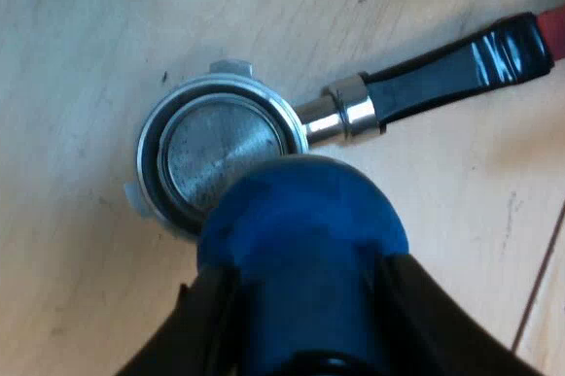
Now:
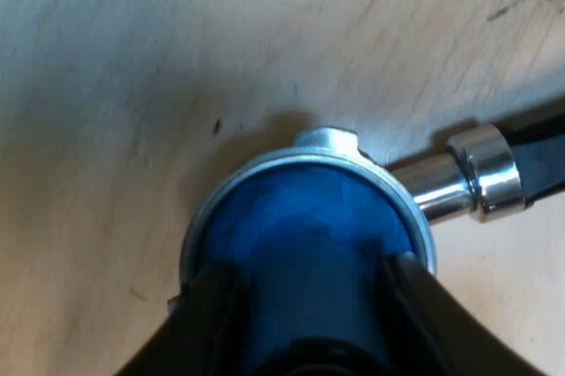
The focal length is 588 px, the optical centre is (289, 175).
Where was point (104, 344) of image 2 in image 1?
[82, 238]
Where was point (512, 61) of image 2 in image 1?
[377, 31]
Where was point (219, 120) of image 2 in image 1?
[166, 73]
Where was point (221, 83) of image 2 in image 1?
[167, 46]
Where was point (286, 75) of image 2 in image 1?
[214, 41]
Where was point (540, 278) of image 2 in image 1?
[405, 189]
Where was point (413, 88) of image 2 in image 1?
[307, 50]
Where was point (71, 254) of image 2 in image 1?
[57, 170]
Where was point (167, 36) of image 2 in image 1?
[127, 13]
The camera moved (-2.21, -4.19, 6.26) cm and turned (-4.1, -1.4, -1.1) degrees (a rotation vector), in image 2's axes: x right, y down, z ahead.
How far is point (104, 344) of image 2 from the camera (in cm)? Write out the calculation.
In image 1: (82, 238)
Lens distortion: small
Corrected for the turn = (82, 238) rotated by (4.1, 1.4, 1.1) degrees = (98, 192)
Shift in y = 192 - 344 = -152 px
Pixels from centre = 192 - 175 = 17 px
Depth = (focal length * move down - pixels from centre * move ahead) / shift = (588 * (-4.19) - 17 * 6.26) / (-152) = (-2463.72 - 106.42) / (-152) = -2570.14 / (-152) = 16.9 cm
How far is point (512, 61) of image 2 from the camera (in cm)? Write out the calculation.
In image 1: (377, 31)
Lens distortion: small
Corrected for the turn = (377, 31) rotated by (4.1, 1.4, 1.1) degrees = (397, -13)
Shift in x = 397 - 512 = -115 px
Pixels from centre = 397 - 289 = 108 px
Depth = (focal length * move right - pixels from centre * move ahead) / shift = (588 * (-2.21) - 108 * 6.26) / (-115) = (-1299.48 - 676.08) / (-115) = -1975.56 / (-115) = 17.2 cm
